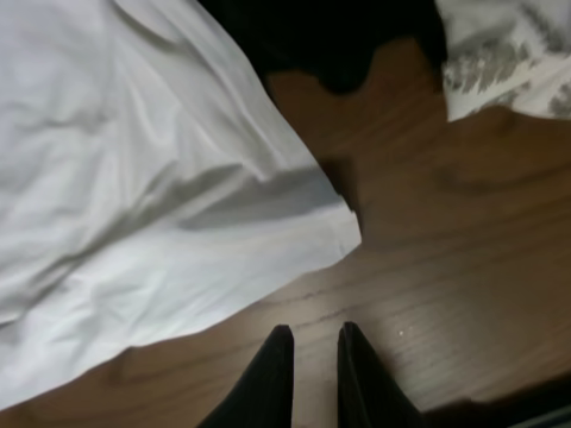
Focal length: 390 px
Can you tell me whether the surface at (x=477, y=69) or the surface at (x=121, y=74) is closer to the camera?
Out of the surface at (x=477, y=69) and the surface at (x=121, y=74), closest to the camera is the surface at (x=477, y=69).
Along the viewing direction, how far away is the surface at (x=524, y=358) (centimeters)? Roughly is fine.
The depth of the surface at (x=524, y=358) is 29 cm.
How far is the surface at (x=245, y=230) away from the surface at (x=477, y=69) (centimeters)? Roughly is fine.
The vector from the surface at (x=245, y=230) to the surface at (x=477, y=69) has a length of 16 cm.
